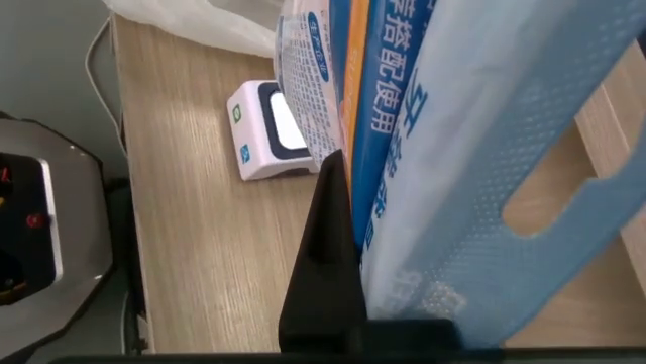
Distance to point (272, 178) exceeds distance to point (331, 279) by how much? 12.3 inches
Which of point (610, 123) or point (271, 338) is the shorter distance from the camera? point (610, 123)
Estimate how far from the lens the scanner seen at (264, 131) is. 13.3 inches
Between point (22, 79) and the scanner seen at (264, 131), how far is it? 37.0 inches
Depth check: is point (19, 74) in front of point (192, 206) from the camera's point of view? no
